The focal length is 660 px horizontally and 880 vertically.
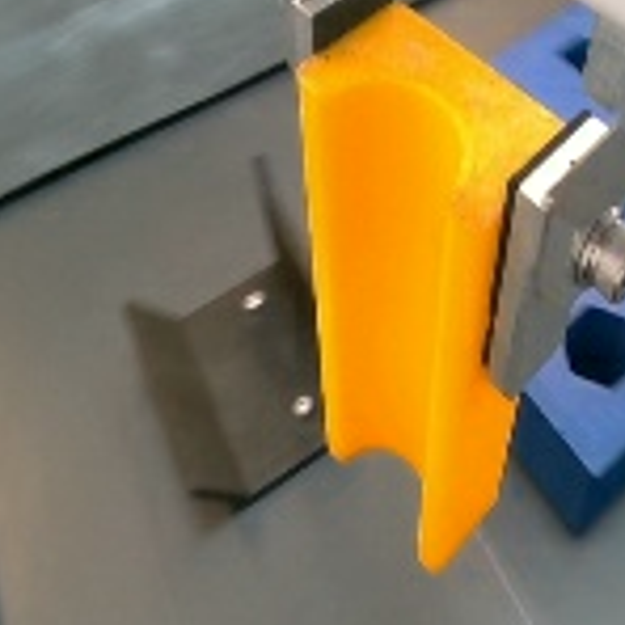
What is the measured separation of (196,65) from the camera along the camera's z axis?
1.881ft

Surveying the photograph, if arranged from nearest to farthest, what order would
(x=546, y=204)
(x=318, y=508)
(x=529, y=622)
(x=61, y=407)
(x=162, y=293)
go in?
(x=546, y=204)
(x=529, y=622)
(x=318, y=508)
(x=61, y=407)
(x=162, y=293)

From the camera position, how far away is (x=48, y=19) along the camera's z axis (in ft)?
1.823

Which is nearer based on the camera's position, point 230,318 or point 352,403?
point 352,403

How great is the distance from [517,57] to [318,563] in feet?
1.001

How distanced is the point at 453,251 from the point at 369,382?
0.223ft

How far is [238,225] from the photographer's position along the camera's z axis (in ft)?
1.642

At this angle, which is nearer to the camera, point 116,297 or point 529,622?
point 529,622

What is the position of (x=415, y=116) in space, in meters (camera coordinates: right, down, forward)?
(0.021, -0.029, 0.132)

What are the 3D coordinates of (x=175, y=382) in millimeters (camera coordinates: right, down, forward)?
(-80, 32, 402)

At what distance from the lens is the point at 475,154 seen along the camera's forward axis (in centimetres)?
11.9

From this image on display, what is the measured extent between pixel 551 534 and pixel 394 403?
0.206 m

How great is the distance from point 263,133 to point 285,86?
0.047 metres

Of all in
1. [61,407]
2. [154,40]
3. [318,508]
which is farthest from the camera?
[154,40]

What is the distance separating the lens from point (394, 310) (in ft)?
0.534

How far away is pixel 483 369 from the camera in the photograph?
0.134 meters

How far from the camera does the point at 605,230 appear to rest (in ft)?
0.348

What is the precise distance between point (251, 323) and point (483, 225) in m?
0.339

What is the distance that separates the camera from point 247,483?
0.380 meters

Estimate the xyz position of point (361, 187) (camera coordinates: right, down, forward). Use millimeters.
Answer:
(11, -20, 146)

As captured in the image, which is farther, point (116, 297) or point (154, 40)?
point (154, 40)

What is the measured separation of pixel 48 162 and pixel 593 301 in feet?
1.375

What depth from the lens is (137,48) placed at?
0.566 metres
